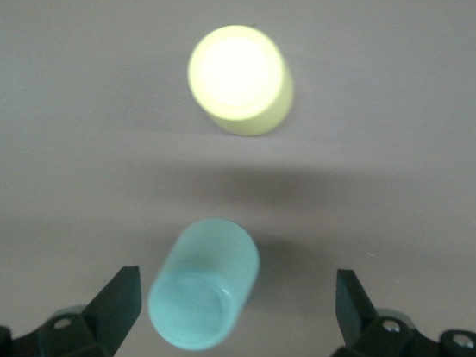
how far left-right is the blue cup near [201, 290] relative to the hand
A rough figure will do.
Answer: 3 cm to the left.
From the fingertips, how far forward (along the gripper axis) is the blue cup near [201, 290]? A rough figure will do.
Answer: About 4 cm.
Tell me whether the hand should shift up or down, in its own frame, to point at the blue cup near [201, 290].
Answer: Down.
